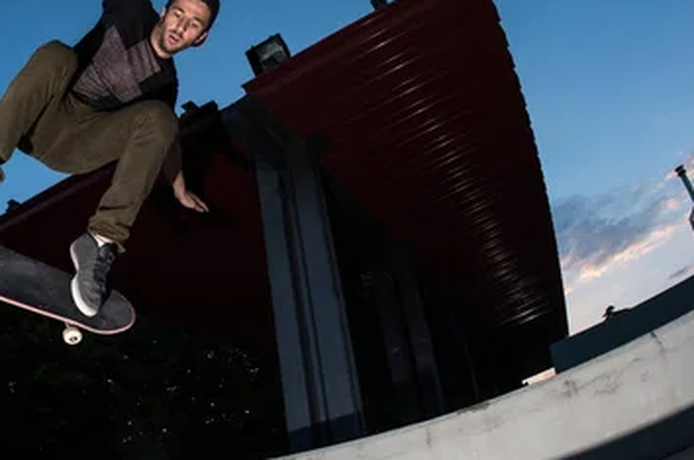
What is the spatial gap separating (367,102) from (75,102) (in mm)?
2872

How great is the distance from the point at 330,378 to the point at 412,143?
262 cm

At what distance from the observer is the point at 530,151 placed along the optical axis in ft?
24.9

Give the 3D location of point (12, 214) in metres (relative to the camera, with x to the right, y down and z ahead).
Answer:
(-3.74, -0.17, 6.09)

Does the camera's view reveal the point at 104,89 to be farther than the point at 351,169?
No

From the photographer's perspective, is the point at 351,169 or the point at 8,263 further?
the point at 351,169

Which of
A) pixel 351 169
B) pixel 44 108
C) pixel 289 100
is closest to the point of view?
pixel 44 108

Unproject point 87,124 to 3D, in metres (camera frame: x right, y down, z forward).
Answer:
(-1.55, -0.64, 3.30)

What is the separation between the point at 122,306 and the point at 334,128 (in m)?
2.90

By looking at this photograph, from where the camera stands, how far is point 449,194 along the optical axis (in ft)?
26.3

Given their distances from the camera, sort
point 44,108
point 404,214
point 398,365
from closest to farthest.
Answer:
point 44,108, point 404,214, point 398,365

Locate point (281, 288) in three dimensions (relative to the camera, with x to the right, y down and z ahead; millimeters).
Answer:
(-660, 574, 5789)

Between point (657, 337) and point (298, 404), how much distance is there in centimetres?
371

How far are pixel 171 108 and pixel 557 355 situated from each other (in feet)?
10.1

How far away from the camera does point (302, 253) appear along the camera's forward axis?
19.5 feet

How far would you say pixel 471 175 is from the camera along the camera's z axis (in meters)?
7.68

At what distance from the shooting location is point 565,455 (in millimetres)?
2405

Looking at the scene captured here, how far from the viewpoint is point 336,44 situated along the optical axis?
4.61 metres

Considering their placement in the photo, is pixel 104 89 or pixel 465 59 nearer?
pixel 104 89

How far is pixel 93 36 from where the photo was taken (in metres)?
3.21

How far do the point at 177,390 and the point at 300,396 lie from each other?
1432 centimetres

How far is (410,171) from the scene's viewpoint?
277 inches

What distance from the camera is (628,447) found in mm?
2291
